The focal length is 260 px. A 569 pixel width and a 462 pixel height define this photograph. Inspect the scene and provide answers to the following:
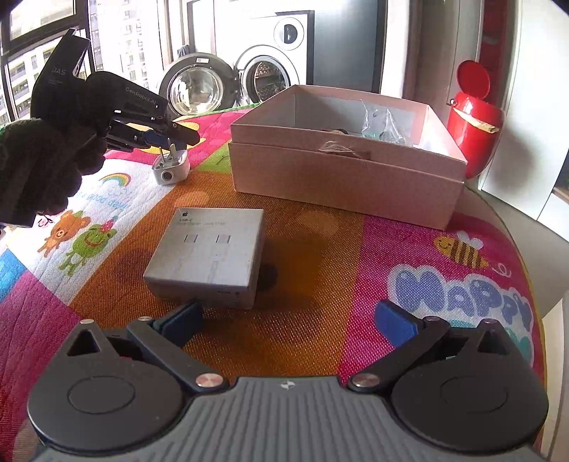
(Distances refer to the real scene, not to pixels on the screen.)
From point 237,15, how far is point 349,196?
1621 mm

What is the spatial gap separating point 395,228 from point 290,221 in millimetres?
88

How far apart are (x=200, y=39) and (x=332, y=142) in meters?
1.985

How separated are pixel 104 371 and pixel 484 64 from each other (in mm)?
1645

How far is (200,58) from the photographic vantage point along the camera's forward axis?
1.210m

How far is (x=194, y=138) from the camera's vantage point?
0.826ft

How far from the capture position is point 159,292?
0.495 feet

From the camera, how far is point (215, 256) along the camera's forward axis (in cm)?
15.5

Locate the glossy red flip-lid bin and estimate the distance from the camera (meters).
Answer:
(474, 131), 0.801 meters

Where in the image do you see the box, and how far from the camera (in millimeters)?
[341, 174], 205 millimeters

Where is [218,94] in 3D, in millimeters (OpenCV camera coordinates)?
(-434, -905, 1438)

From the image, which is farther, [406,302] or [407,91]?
[407,91]

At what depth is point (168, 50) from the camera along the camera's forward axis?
163.0 centimetres

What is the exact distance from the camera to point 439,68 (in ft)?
2.981

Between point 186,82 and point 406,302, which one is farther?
point 186,82

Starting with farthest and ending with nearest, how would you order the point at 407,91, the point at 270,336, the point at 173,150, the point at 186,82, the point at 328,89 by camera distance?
1. the point at 186,82
2. the point at 407,91
3. the point at 328,89
4. the point at 173,150
5. the point at 270,336

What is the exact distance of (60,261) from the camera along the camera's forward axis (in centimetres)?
17.9

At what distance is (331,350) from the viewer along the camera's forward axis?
0.136 metres

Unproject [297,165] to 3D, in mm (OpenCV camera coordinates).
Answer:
(7, -60, 212)
